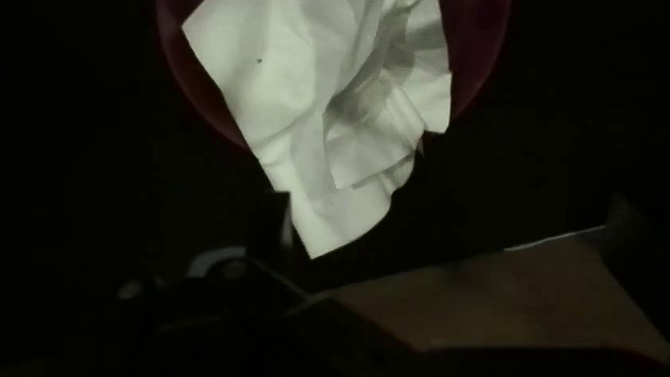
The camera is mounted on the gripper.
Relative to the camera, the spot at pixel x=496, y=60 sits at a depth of 33.3 centimeters.
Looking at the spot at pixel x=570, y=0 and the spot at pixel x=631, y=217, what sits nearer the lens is the spot at pixel x=631, y=217.
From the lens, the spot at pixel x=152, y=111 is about 33.9 centimeters away.
